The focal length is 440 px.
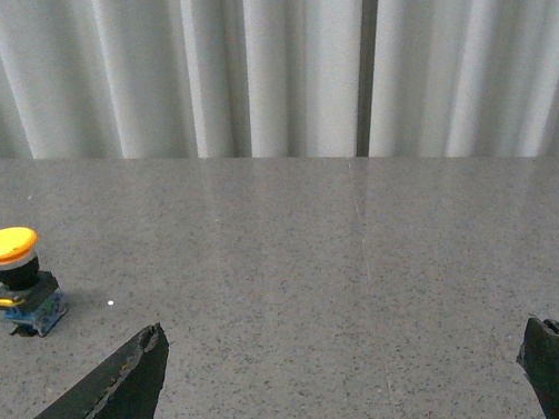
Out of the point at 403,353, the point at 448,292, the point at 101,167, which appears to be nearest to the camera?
the point at 403,353

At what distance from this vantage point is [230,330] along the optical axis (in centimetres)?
33.2

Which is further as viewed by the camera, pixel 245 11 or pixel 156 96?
pixel 156 96

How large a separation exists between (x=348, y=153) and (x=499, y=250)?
0.31 metres

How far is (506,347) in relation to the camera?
0.30 meters

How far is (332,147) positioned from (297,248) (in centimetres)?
29.5

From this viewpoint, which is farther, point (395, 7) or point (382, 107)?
point (382, 107)

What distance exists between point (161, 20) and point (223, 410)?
56.1 centimetres

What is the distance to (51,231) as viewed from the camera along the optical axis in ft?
1.58

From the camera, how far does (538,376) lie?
0.297 ft

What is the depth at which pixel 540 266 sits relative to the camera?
0.40 m

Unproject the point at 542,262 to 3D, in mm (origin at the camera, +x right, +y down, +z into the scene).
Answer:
(247, 50, 401)

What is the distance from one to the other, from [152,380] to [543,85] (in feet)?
2.28

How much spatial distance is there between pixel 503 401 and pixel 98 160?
60.6 centimetres

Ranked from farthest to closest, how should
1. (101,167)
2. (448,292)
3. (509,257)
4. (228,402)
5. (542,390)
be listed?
(101,167), (509,257), (448,292), (228,402), (542,390)

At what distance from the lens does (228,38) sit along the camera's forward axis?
0.65 m

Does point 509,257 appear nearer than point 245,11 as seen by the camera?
Yes

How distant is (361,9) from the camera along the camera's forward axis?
601 millimetres

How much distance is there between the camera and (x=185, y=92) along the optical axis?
695 mm

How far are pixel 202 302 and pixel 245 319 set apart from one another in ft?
0.14

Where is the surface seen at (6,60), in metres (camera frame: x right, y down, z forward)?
(-0.381, -0.207, 0.641)

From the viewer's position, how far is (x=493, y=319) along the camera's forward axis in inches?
13.08

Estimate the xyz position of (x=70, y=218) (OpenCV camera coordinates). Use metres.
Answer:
(-0.237, 0.011, 0.510)
